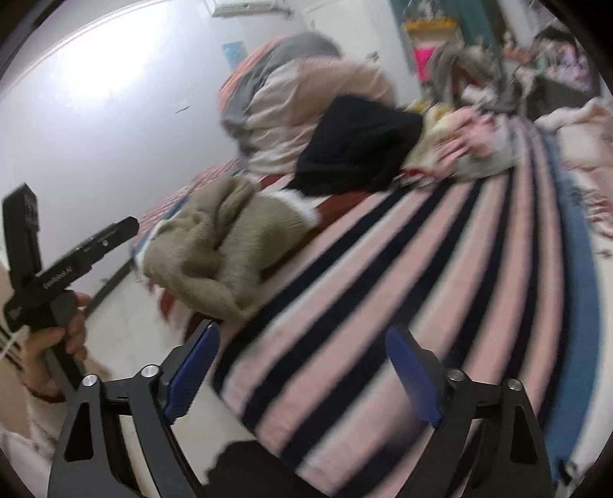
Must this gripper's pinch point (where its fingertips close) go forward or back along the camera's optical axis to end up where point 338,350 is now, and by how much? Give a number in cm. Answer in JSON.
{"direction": "forward", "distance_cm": 8.8}

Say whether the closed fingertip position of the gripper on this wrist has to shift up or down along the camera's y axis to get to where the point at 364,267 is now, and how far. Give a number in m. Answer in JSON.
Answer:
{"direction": "up", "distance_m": 0.028}

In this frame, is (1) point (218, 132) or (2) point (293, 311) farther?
(1) point (218, 132)

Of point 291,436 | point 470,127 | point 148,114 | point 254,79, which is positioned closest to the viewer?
point 291,436

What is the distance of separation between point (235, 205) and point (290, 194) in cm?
10.3

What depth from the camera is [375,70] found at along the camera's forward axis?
0.523 meters

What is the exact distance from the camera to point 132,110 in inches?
51.40

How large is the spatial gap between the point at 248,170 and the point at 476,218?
0.664 meters

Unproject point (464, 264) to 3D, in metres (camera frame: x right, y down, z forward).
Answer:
(0.204, 0.004, 0.241)

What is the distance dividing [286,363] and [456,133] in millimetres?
527

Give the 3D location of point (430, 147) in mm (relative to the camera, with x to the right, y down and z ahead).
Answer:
(254, -223, 374)

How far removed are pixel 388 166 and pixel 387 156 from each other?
20mm

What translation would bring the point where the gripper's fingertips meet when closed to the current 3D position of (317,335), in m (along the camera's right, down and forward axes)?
(0.016, 0.041, 0.108)

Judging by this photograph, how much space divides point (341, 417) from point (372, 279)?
161 mm

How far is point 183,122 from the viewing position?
5.569 ft

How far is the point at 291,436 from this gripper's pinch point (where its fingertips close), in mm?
123

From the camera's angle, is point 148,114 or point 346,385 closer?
point 346,385

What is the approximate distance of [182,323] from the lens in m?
0.317

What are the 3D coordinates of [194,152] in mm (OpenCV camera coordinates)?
(-999, -1011, 1876)

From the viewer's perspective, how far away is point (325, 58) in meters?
0.526

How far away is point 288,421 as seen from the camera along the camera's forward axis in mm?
176

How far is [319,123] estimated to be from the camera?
0.478 m

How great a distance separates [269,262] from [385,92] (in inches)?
25.83

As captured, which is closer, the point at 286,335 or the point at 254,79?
the point at 286,335

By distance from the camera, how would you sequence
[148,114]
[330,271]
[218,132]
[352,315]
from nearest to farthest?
[352,315], [330,271], [148,114], [218,132]

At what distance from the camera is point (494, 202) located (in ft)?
1.012

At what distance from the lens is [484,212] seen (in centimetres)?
29.8
